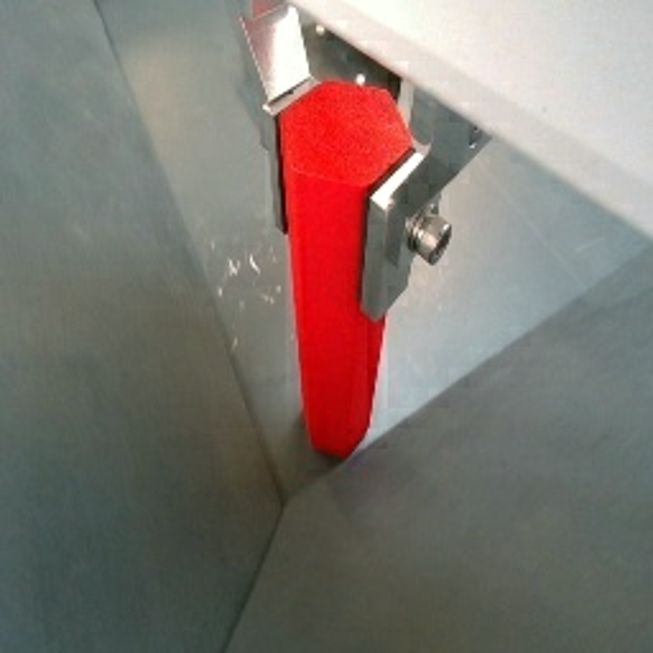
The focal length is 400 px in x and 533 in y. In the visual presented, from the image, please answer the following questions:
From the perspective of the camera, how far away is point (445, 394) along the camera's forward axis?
0.249m

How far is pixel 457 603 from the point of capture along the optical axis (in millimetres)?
128

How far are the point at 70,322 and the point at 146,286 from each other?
0.176 feet

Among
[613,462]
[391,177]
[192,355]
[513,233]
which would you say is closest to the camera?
[391,177]

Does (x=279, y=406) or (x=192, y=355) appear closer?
(x=192, y=355)

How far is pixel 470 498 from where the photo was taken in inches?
6.45

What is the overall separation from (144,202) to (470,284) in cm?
23.8

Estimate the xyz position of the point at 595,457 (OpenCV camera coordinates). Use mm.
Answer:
(108, 38, 153)

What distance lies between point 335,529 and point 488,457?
2.92 inches

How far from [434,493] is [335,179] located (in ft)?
0.390

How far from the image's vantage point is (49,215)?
8.23 inches

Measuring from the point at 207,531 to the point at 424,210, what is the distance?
5.35 inches

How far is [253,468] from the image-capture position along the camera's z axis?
0.698 ft

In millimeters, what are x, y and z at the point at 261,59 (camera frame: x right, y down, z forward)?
(-18, -61, 120)

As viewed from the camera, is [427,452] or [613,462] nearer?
[613,462]

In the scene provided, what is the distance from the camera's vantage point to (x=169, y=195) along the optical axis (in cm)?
31.4

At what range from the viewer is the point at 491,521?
0.149m

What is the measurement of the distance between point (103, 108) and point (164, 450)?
23.6 centimetres

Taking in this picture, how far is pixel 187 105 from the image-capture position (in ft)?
1.203

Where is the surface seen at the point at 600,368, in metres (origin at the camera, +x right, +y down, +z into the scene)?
(0.143, 0.016, 0.200)

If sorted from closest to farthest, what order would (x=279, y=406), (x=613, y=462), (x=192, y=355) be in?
1. (x=613, y=462)
2. (x=192, y=355)
3. (x=279, y=406)

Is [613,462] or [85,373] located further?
[85,373]

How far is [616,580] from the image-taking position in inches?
4.50
